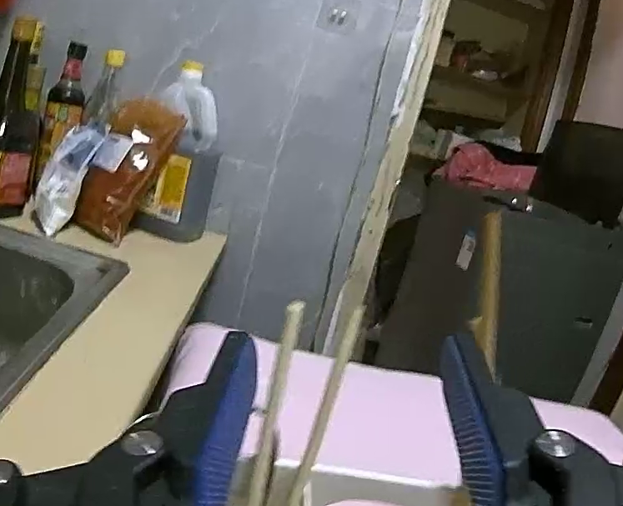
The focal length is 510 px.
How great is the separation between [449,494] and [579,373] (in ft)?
4.666

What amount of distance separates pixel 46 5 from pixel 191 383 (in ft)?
2.259

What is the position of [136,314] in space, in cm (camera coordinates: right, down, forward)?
(-17.6, 6.3, 49.2)

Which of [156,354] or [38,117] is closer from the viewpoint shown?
[156,354]

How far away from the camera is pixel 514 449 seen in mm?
78

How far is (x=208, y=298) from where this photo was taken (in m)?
0.856

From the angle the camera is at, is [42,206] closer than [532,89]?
Yes

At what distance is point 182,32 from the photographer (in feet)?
2.395

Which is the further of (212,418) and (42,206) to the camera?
(42,206)

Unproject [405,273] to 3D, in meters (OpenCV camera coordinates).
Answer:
(0.322, 0.070, 1.739)

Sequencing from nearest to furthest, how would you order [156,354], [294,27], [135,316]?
[156,354]
[135,316]
[294,27]

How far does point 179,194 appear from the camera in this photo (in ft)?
2.301

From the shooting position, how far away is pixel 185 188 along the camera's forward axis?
0.700 meters

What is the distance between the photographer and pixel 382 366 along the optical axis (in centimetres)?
178.8

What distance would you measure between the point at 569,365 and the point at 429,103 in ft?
3.931

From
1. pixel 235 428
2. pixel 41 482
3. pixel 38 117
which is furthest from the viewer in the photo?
pixel 38 117

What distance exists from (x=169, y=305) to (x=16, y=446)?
275mm

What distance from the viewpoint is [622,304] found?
1.272 metres

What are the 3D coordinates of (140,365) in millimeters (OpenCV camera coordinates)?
(-146, 97, 414)

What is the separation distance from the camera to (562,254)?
4.078 feet

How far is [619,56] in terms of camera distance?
1.503m

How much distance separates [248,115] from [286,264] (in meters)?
0.250

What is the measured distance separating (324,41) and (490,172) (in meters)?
1.258
